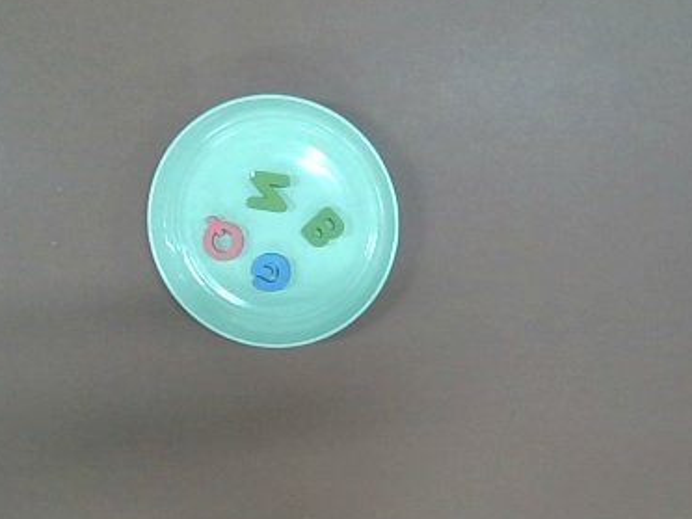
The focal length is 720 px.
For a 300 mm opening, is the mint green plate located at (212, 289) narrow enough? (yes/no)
Yes
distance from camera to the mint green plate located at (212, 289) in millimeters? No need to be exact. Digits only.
593
